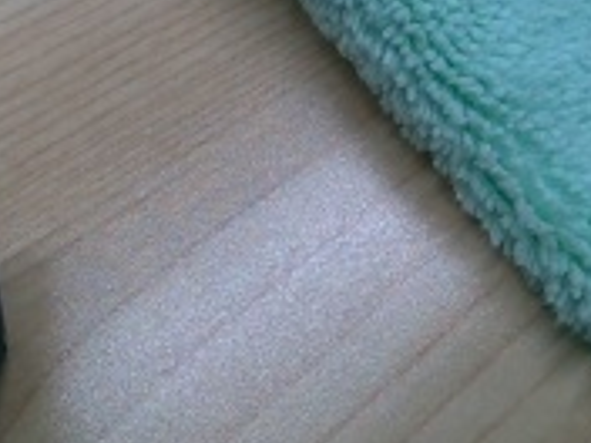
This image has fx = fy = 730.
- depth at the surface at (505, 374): 9.6 centimeters.
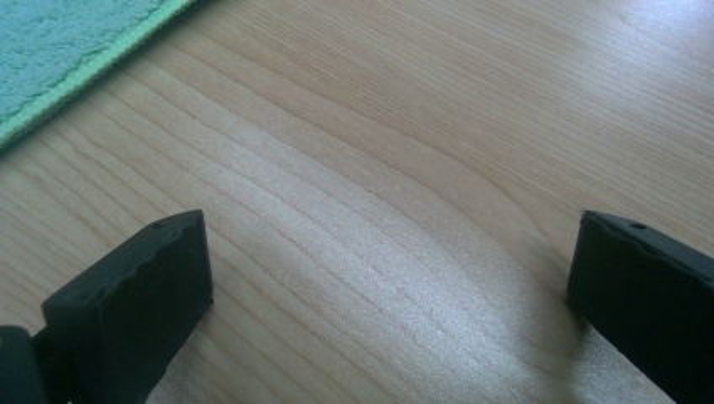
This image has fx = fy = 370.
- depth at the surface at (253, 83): 12.8 centimeters.
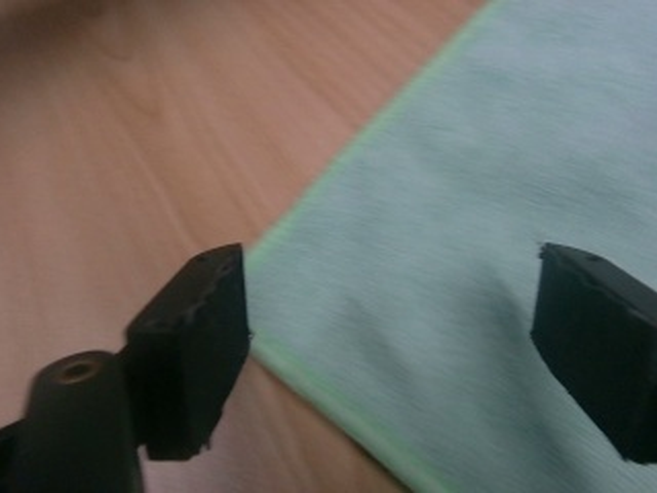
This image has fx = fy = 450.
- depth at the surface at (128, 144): 17.2 centimeters.
